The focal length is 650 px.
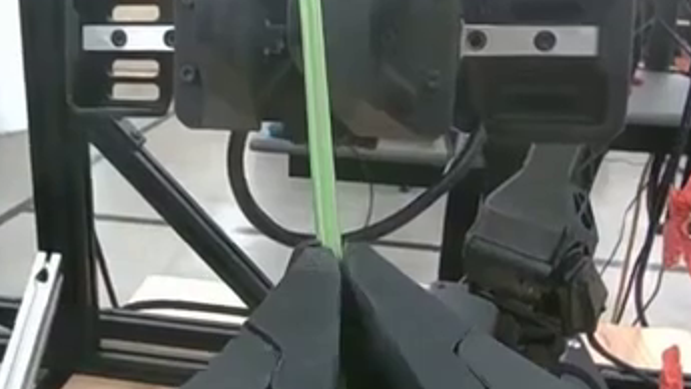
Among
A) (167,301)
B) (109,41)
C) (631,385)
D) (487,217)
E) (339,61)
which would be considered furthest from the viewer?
(167,301)

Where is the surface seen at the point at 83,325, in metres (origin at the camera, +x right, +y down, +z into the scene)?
(-0.214, 0.107, 0.516)

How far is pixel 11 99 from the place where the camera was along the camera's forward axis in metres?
3.610

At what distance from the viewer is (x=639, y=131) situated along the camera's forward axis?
96.6 cm

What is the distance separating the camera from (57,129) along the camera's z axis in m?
0.454

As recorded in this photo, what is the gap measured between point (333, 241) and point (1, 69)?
4.009m

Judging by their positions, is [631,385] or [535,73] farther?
[631,385]

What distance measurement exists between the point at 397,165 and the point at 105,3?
2.505 ft

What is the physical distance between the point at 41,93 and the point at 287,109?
327 millimetres

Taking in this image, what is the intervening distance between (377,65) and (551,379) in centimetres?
12.0

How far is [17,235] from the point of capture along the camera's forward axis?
2689mm

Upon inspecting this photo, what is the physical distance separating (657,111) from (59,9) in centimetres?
84.8

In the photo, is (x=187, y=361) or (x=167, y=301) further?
(x=167, y=301)

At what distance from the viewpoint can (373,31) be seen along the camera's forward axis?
0.170 m

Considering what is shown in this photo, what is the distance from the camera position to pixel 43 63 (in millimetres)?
435

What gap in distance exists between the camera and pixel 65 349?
1.681 feet

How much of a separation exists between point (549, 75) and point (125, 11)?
148 millimetres

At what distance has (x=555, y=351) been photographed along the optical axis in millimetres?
502

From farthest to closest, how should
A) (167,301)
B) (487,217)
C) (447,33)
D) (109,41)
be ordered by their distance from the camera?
(167,301), (487,217), (109,41), (447,33)

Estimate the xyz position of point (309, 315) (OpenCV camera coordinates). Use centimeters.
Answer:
(-0.5, 1.4, 7.9)

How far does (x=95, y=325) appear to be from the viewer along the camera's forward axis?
0.524 metres

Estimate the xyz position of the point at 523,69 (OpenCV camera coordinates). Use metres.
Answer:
(0.055, -0.040, 0.209)
